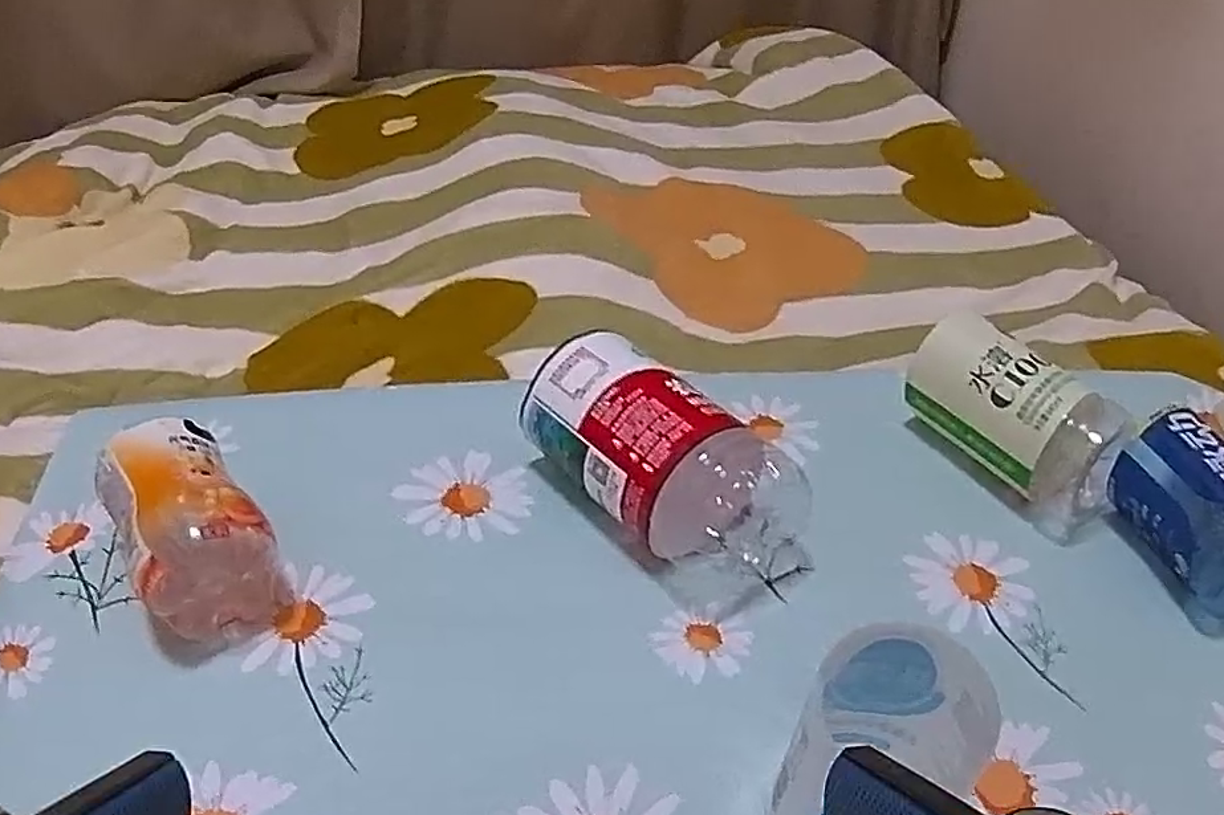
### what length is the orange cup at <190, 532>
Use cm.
9.6 cm

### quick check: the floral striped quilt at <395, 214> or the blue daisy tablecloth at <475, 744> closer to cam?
the blue daisy tablecloth

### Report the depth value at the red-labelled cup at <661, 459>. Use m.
0.372 m

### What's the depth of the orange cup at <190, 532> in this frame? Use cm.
34.8 cm

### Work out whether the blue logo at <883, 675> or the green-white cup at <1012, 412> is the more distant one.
the green-white cup

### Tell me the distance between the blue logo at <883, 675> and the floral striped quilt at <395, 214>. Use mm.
844 mm

